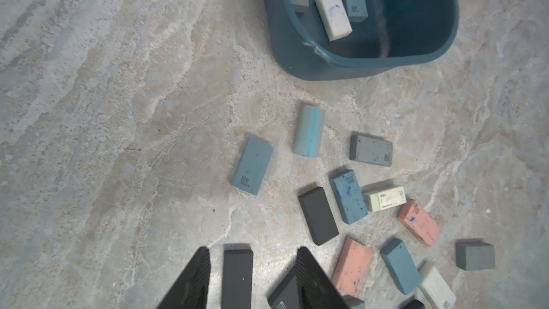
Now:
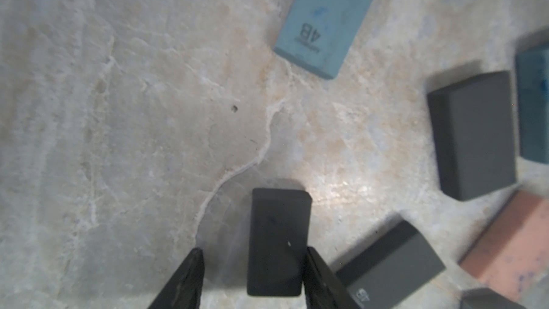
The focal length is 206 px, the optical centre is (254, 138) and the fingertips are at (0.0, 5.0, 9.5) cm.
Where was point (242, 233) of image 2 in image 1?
[218, 278]
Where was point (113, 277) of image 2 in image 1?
out of view
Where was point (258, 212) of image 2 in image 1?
[226, 262]
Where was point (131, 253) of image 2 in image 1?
[152, 301]
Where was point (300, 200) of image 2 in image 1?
[247, 254]
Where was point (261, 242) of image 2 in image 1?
[228, 279]
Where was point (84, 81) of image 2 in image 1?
[140, 203]
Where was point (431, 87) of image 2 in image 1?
[298, 194]
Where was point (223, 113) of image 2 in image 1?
[208, 213]
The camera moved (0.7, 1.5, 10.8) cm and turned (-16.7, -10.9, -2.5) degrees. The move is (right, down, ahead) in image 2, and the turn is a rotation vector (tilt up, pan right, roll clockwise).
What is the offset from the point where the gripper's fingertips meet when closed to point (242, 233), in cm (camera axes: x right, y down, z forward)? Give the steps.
Match in image 1: (218, 278)
Lens distortion: small, but non-square pixels can throw off triangulation
Depth ≈ 9.5 cm
Right of the camera ≈ -0.5 cm
Down from the camera ≈ 4.1 cm
From the fingertips = (right, down, depth) − fingertips = (-0.5, 4.1, 9.5) − (0.0, 5.0, 9.5) = (-0.5, -0.9, 0.0) cm
Between the fingers? yes
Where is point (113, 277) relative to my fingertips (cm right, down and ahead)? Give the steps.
Match in image 1: out of view, so can't triangulate
Depth ≈ 9.7 cm
Right of the camera ≈ -6.6 cm
Down from the camera ≈ 6.2 cm
From the fingertips = (right, down, depth) − fingertips = (-6.6, 6.2, 9.7) − (0.0, 5.0, 9.5) = (-6.6, 1.2, 0.2) cm
Between the fingers? no
